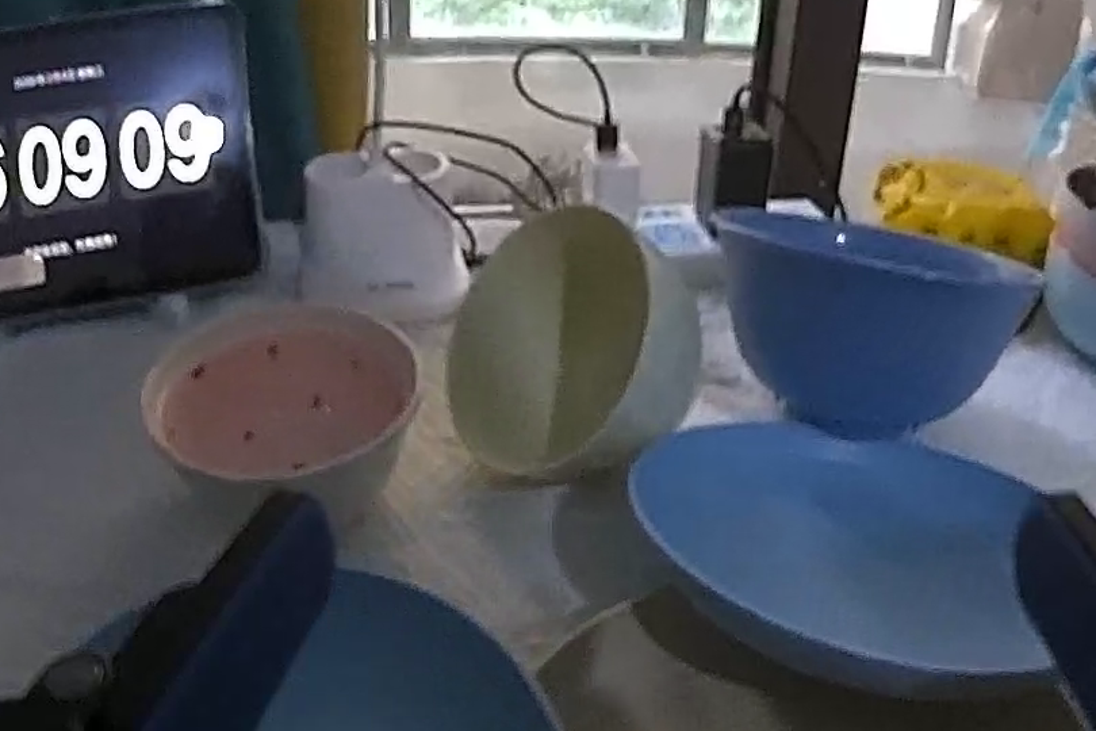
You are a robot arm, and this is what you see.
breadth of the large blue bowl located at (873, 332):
5 inches
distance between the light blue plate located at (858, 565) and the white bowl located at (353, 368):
9 inches
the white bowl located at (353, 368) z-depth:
14 inches
